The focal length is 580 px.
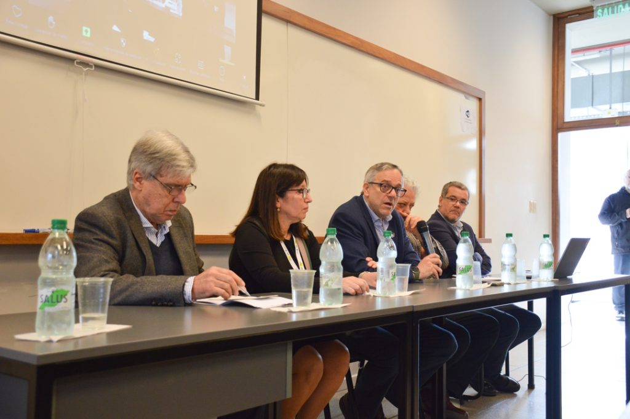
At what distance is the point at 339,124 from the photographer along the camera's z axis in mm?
3664

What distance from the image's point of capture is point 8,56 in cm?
213

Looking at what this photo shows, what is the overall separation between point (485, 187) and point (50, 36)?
13.4ft

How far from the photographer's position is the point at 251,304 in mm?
1609

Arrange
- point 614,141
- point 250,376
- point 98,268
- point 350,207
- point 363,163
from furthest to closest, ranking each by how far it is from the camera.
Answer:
point 614,141 > point 363,163 > point 350,207 > point 98,268 > point 250,376

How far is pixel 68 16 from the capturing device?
7.45ft

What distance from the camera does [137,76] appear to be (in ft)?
8.36

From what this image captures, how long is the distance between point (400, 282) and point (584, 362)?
2924 mm

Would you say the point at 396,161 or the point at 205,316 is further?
the point at 396,161

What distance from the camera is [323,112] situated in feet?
11.6

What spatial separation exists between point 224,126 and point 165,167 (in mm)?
1114

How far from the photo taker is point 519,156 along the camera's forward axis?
19.5ft

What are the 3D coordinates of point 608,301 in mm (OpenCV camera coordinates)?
(3883, 1220, 7625)

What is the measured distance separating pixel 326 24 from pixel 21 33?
6.21ft

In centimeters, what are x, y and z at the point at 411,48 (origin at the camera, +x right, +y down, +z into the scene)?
(74, -123, 441)

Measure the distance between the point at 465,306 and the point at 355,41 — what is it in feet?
7.60

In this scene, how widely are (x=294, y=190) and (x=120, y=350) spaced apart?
140 cm

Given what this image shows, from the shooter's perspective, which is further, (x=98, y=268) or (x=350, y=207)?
(x=350, y=207)

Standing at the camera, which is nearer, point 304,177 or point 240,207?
point 304,177

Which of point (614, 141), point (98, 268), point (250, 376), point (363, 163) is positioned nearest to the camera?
point (250, 376)

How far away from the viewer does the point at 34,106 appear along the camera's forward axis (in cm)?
221

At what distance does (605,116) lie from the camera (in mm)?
6238

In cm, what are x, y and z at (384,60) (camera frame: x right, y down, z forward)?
(49, -105, 407)
